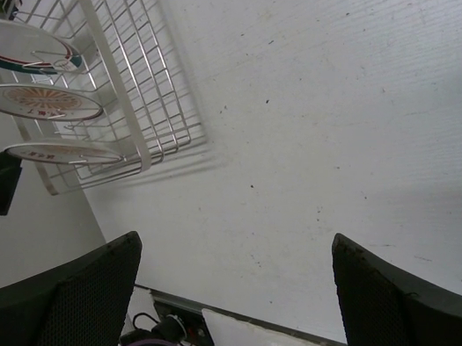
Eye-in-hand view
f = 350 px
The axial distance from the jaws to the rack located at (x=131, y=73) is three hundred sixty-two millimetres.
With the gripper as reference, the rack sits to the left.
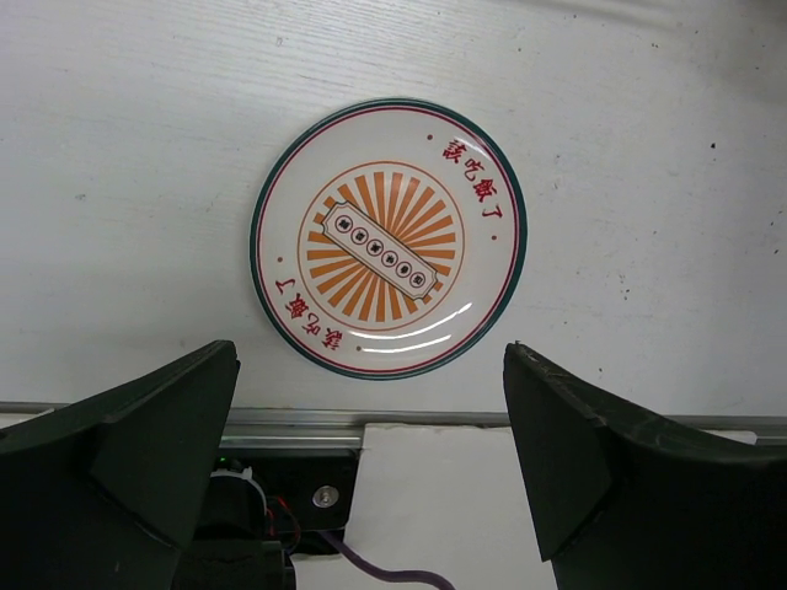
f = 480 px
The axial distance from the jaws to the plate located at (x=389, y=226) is one hundred fifty-two millimetres.
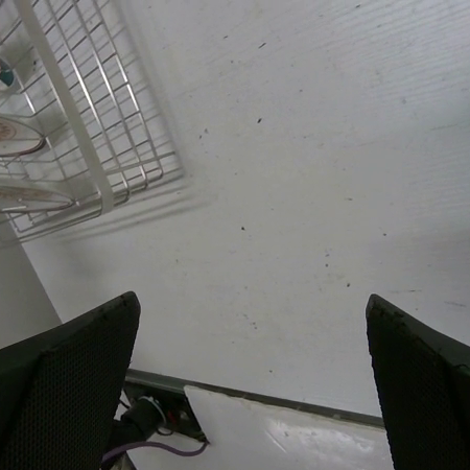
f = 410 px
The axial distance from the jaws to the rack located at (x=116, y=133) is three hundred forty-two millimetres.
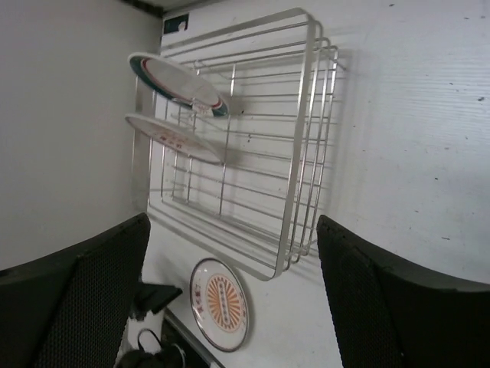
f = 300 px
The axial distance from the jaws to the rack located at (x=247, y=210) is two hundred twenty-four millimetres.
